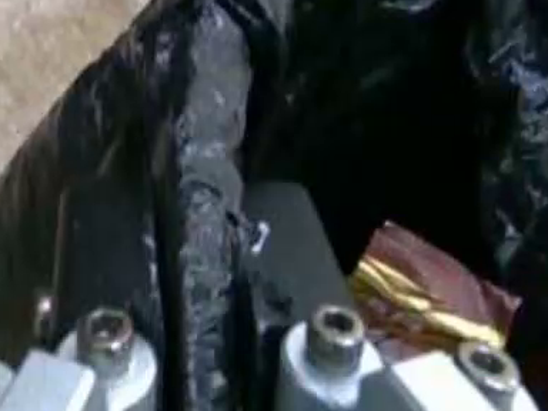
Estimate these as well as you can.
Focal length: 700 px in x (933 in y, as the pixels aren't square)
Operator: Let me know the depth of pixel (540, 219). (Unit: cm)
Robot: 19.6 centimetres
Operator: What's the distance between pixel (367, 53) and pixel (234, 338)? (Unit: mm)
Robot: 90 millimetres
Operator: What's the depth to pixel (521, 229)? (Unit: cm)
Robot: 19.7 centimetres
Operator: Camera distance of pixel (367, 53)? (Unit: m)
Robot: 0.180 metres
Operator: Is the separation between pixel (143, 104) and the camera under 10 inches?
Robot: yes
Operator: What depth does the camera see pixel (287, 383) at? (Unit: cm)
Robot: 9.5 centimetres
